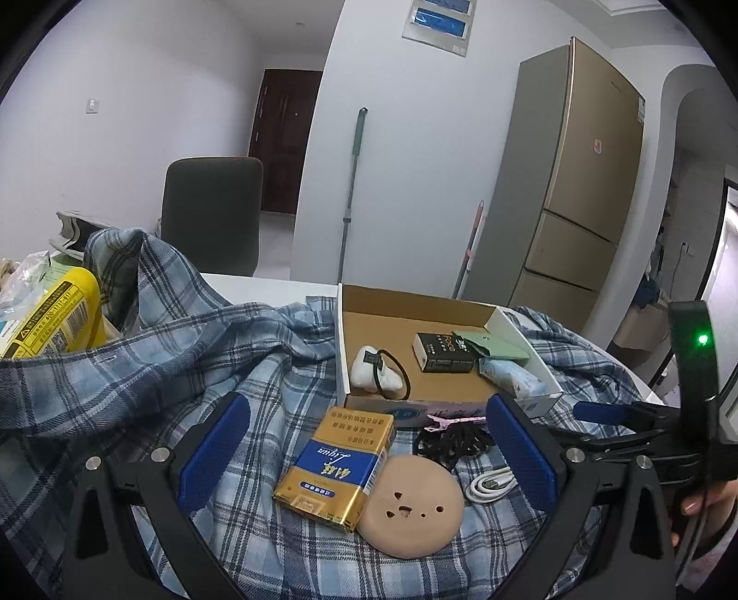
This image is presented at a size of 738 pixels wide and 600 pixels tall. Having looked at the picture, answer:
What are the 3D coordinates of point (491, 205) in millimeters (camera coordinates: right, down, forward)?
(635, -549, 1303)

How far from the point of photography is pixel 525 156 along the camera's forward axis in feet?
3.203

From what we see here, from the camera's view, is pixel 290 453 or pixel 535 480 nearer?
pixel 535 480

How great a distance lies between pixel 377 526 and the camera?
13.8 centimetres

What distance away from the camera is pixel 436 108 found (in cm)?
107.0

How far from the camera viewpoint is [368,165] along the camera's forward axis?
47.61 inches

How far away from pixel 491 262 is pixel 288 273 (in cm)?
163.8

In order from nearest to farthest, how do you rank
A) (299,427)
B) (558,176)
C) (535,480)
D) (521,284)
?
(535,480)
(299,427)
(558,176)
(521,284)

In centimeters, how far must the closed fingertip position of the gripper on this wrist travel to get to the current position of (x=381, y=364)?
13.4

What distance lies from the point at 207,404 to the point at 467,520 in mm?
211

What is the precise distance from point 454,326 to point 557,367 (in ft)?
0.597

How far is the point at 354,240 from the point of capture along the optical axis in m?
1.390

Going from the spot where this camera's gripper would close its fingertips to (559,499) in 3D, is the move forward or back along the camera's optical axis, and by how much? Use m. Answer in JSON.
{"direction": "back", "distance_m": 0.083}

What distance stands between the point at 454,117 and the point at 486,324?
1196 millimetres

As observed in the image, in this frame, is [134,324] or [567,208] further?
[567,208]

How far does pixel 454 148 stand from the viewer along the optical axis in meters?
1.175

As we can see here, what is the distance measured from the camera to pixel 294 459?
0.611ft

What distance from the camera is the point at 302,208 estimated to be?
1292 millimetres

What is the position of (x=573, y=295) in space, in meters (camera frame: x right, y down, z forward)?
(0.920, -0.072, 1.034)

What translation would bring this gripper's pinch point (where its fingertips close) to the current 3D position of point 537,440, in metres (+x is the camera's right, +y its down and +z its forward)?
(0.054, 0.006, -0.059)

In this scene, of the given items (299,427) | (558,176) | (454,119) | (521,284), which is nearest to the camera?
(299,427)

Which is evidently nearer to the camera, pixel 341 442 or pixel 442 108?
pixel 341 442

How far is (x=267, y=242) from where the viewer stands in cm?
284.5

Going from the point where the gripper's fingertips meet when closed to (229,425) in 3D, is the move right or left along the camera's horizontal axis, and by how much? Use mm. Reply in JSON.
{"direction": "left", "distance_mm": 50}

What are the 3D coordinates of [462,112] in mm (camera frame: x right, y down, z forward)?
(457, -967, 1078)

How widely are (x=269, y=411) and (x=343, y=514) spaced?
98 mm

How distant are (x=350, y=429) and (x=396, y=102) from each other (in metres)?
1.373
